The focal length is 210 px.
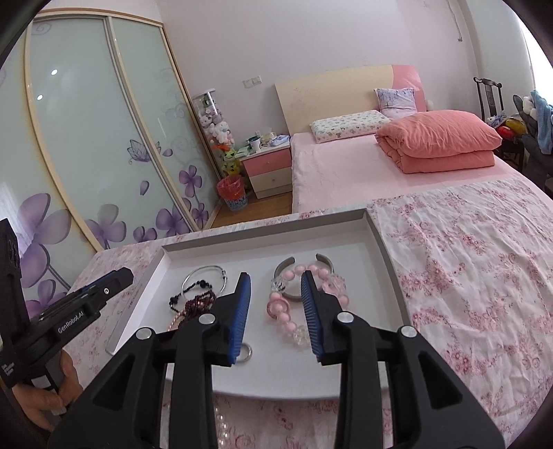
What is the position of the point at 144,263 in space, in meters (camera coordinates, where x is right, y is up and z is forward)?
(-0.268, -0.079, 0.369)

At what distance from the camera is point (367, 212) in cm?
24.4

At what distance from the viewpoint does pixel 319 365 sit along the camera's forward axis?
15.0 cm

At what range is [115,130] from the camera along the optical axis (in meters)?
0.975

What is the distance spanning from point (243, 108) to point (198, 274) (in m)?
2.028

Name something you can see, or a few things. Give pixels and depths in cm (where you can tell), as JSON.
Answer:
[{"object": "silver cuff", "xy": [284, 265], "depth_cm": 25.0}, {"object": "small ring", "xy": [246, 354]}]

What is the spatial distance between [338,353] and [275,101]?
2.161 metres

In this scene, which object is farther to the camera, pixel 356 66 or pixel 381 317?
pixel 356 66

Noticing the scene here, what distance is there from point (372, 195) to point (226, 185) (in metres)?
1.480

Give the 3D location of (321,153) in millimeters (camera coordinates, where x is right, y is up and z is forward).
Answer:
(310, 477, 1371)

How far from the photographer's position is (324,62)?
155.0 cm

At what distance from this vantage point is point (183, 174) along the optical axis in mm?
1665

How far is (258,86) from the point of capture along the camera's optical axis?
1752mm

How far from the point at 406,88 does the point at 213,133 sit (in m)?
1.973

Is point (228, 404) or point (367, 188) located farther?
point (367, 188)

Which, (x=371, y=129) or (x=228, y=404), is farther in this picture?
(x=371, y=129)

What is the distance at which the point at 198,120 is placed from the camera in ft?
6.467

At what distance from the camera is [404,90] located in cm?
145.5
